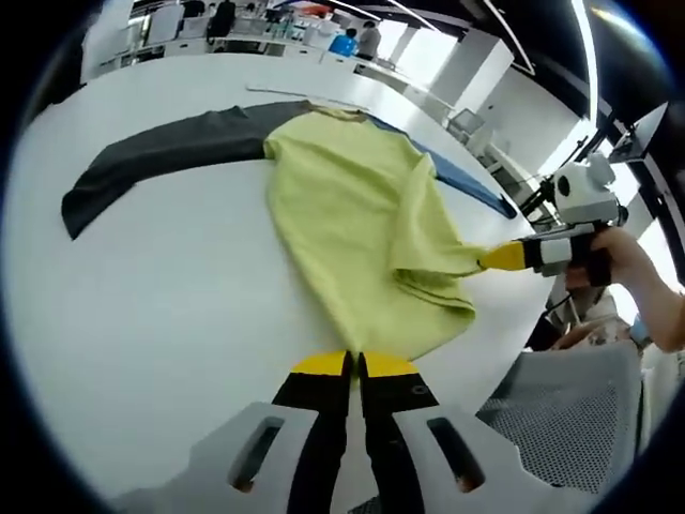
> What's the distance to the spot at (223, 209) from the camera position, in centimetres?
16.1cm
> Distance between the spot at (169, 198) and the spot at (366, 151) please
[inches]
10.2in
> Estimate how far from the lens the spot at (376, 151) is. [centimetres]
31.7cm
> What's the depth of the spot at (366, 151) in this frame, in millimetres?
304mm
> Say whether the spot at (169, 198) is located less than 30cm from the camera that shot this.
Yes
